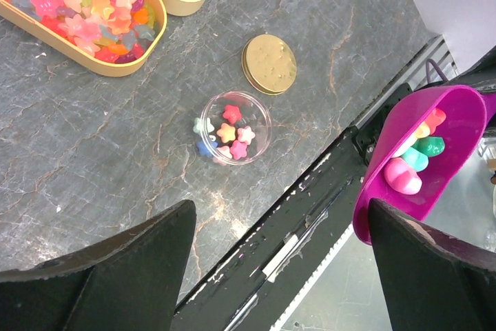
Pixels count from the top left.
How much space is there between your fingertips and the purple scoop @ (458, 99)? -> approx. 12.7cm
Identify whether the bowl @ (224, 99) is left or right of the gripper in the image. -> left
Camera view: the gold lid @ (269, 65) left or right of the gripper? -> left
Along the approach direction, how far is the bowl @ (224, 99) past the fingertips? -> approx. 23.1cm
